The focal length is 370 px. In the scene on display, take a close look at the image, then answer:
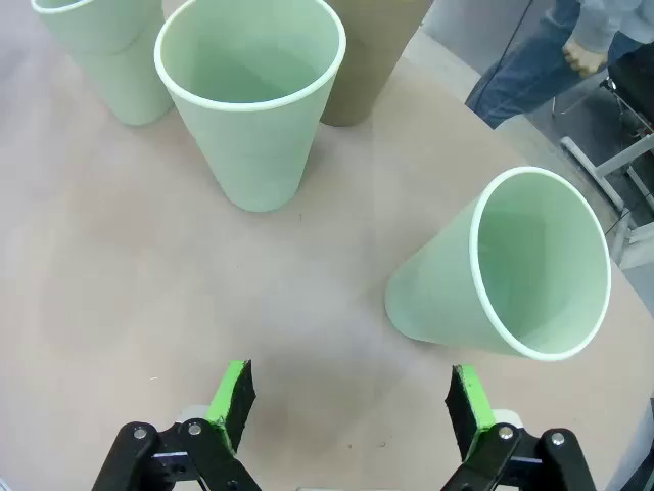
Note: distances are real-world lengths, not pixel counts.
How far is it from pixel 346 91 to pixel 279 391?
236 mm

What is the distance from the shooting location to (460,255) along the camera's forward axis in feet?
0.46

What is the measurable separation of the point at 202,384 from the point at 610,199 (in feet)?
6.86

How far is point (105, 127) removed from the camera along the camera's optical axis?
0.29 metres

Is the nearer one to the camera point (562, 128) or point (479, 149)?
point (479, 149)

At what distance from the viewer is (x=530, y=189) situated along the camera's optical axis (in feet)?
0.52

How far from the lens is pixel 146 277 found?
270 millimetres

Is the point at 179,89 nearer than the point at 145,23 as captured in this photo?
Yes

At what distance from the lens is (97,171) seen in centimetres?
28.0

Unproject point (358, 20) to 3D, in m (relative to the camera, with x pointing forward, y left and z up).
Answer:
(0.181, -0.018, 0.137)

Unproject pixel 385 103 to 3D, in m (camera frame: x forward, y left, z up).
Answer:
(0.329, -0.057, 0.149)

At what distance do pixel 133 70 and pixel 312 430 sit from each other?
30.8 cm

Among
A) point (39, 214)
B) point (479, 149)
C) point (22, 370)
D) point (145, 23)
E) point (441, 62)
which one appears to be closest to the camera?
point (145, 23)

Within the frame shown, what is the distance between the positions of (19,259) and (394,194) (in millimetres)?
353

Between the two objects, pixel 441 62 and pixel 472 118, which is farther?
pixel 441 62

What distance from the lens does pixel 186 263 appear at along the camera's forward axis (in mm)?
277

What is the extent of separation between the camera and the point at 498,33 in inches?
64.54

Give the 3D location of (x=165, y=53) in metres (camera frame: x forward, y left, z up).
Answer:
(0.141, 0.075, 0.095)

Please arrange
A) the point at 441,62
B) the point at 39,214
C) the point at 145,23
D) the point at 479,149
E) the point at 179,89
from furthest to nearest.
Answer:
the point at 441,62 → the point at 479,149 → the point at 39,214 → the point at 145,23 → the point at 179,89

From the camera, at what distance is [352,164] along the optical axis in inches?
12.24

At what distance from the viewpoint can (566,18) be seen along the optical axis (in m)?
0.56

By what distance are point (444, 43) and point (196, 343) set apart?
1848 mm

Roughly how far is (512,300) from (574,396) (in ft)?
0.64
